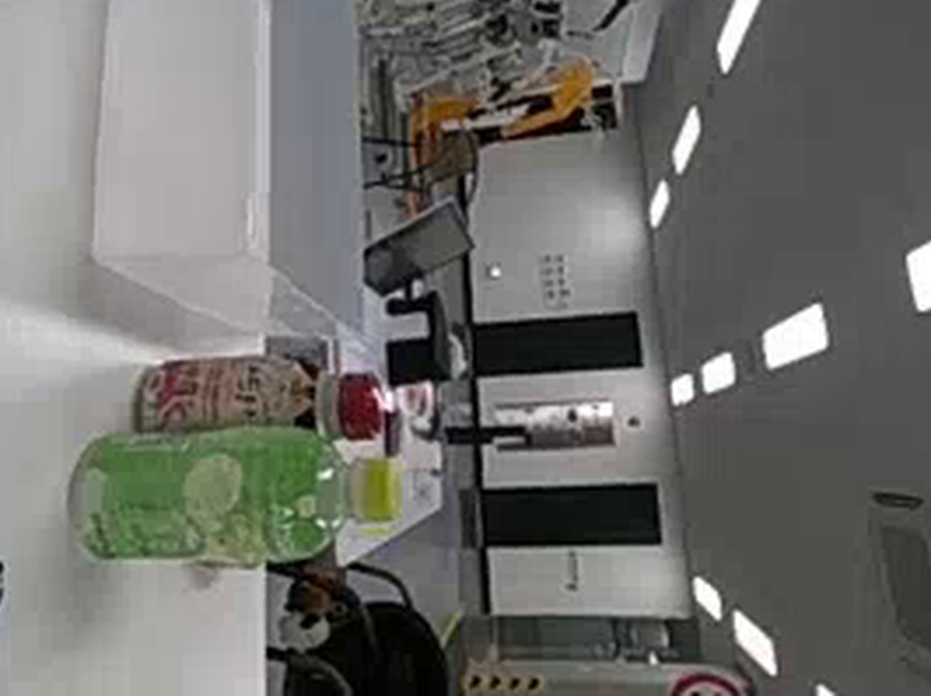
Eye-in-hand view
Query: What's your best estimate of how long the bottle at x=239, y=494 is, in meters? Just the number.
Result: 0.157
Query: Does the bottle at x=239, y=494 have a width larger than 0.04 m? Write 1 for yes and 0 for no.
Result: 1
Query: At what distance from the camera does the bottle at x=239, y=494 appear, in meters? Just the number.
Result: 0.348
